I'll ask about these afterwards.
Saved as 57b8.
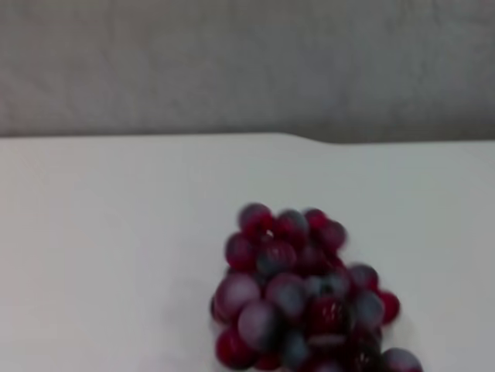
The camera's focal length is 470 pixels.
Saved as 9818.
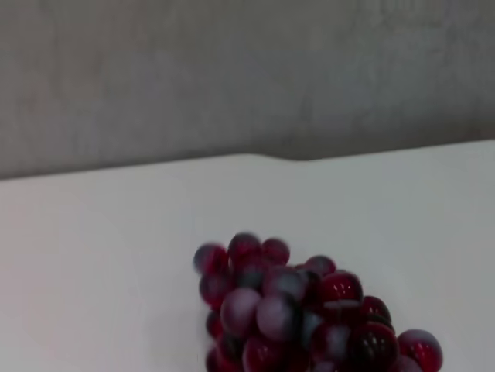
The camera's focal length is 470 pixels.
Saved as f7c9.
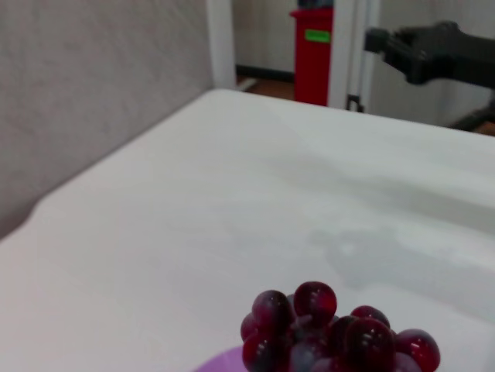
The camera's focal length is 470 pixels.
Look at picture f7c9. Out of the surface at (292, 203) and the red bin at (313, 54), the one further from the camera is the red bin at (313, 54).
